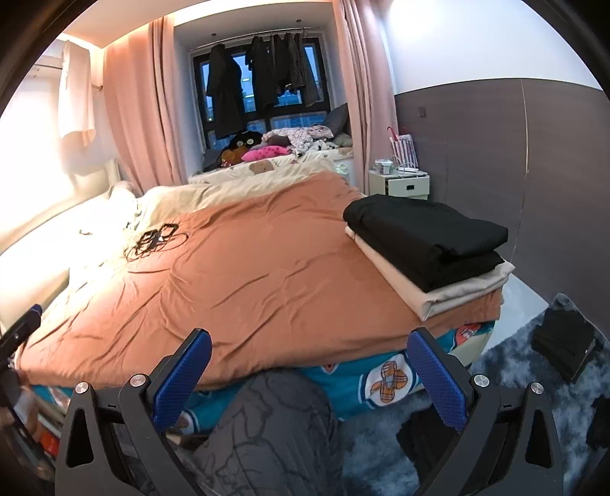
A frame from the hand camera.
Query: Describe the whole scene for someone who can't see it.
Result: A large bed with an orange cover fills the middle of a bedroom, with a stack of folded fabric on its right corner and a dark cable lying on the left. Behind it, dark clothes hang in front of a window between pink curtains, above a ledge piled with soft items. A small bedside cabinet stands on the right, and the two jaws of a gripper with blue pads reach in from the bottom.
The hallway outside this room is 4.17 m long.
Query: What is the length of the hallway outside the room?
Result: The hallway is 4.17 m long.
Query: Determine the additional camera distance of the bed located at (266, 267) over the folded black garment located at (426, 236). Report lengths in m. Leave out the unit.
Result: 0.25
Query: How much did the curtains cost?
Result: I can't tell what the curtains cost from a photo.
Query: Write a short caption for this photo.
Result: A gripper's view of a bedroom, facing a bed with folded laundry on its corner.
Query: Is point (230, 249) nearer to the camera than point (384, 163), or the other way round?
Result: point (230, 249)
